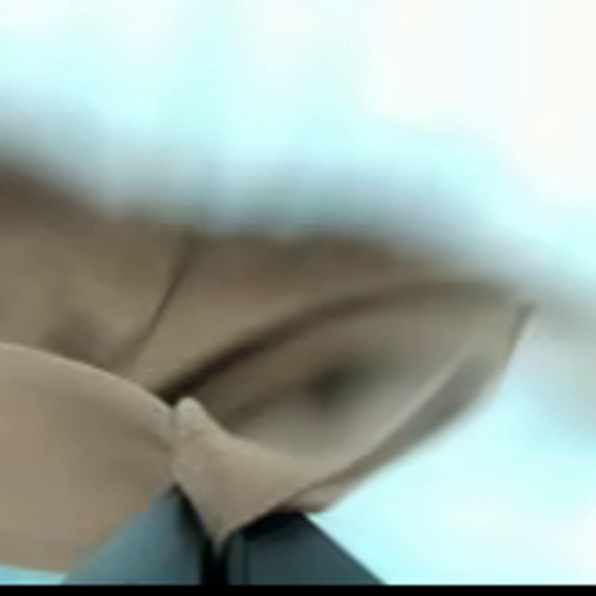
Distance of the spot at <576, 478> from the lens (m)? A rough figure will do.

0.47 m

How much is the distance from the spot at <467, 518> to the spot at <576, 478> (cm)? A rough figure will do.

6 cm

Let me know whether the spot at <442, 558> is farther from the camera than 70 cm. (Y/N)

N

